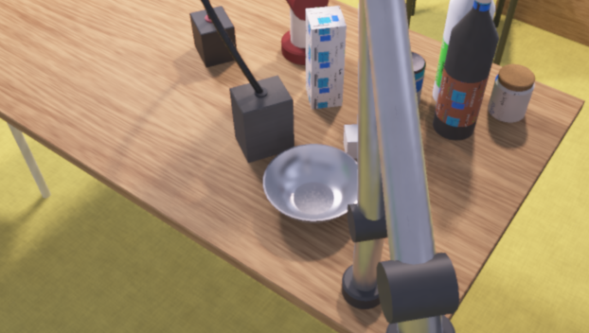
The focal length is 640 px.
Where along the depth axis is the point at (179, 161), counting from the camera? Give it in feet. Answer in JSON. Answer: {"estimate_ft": 4.2}
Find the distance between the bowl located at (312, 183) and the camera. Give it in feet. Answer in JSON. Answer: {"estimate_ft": 4.1}
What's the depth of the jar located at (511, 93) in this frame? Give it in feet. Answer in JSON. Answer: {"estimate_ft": 4.2}
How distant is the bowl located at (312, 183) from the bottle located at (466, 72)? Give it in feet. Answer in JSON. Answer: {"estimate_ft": 1.2}
